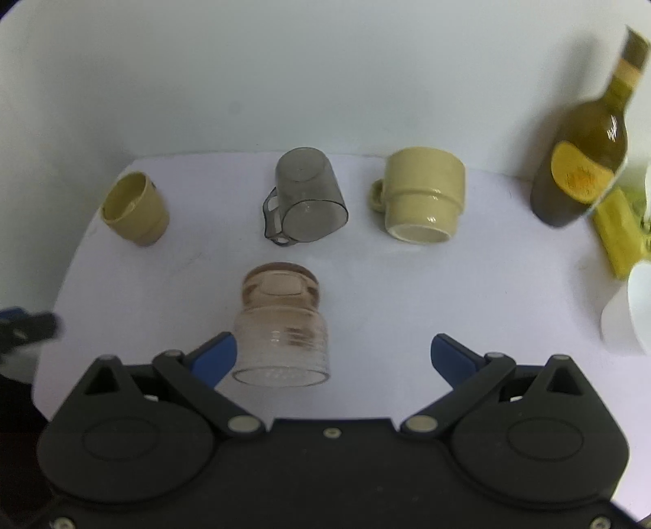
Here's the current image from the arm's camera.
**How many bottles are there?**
There is one bottle.

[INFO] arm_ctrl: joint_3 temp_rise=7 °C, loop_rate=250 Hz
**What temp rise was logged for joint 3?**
7 °C

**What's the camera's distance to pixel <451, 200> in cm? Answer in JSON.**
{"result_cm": 25.0}

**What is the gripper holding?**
Nothing, it's empty.

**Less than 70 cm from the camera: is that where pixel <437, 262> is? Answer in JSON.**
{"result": true}

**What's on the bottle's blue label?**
The label is yellow, not blue.

